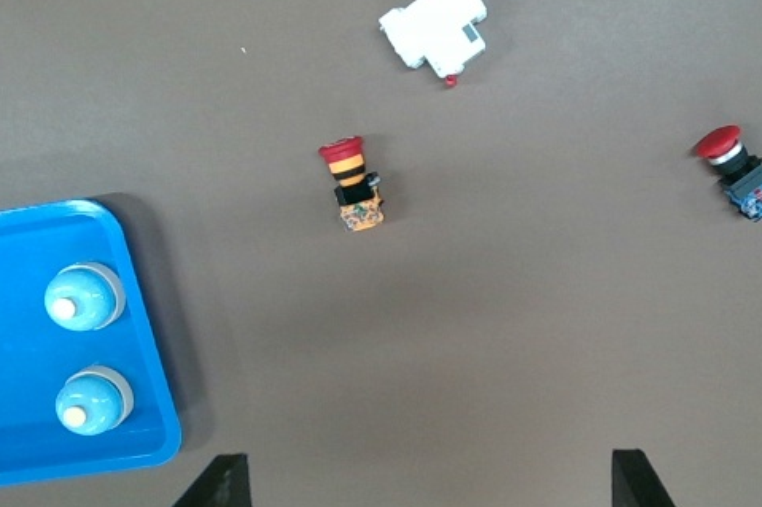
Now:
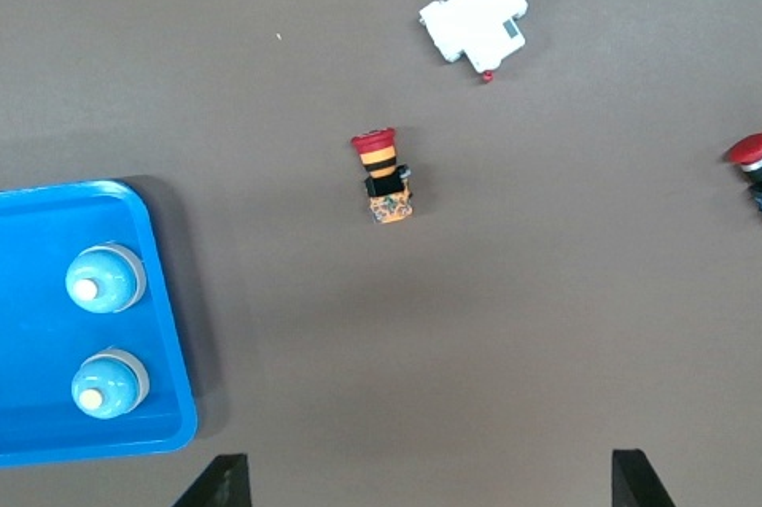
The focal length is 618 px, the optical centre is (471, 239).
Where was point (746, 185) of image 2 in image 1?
[715, 178]
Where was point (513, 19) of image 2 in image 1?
[472, 24]
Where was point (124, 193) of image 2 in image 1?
[98, 211]
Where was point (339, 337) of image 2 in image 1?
[318, 346]
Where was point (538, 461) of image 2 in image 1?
[522, 461]
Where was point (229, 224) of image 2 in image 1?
[204, 238]
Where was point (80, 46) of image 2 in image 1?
[48, 68]
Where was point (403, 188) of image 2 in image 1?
[372, 195]
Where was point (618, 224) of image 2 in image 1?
[589, 223]
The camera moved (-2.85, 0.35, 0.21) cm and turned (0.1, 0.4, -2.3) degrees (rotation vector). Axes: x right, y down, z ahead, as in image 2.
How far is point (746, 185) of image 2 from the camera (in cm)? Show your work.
Match in image 1: (715, 178)
Lens distortion: small
Without the rotation = (715, 178) rotated by (-0.1, -0.4, 2.3) degrees = (712, 189)
Parallax in x = 712 - 746 = -34 px
Pixels from centre = 712 - 471 = 241 px
Depth = (focal length * move right - pixels from centre * move ahead) / parallax = (618 * (-2.85) - 241 * 0.21) / (-34) = (-1761.3 - 50.61) / (-34) = -1811.91 / (-34) = 53.3 cm
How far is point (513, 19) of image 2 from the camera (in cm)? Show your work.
Match in image 1: (472, 24)
Lens distortion: small
Without the rotation = (472, 24) rotated by (-0.1, -0.4, 2.3) degrees = (476, 25)
Parallax in x = 476 - 513 = -37 px
Pixels from centre = 476 - 471 = 5 px
Depth = (focal length * move right - pixels from centre * move ahead) / parallax = (618 * (-2.85) - 5 * 0.21) / (-37) = (-1761.3 - 1.05) / (-37) = -1762.35 / (-37) = 47.6 cm
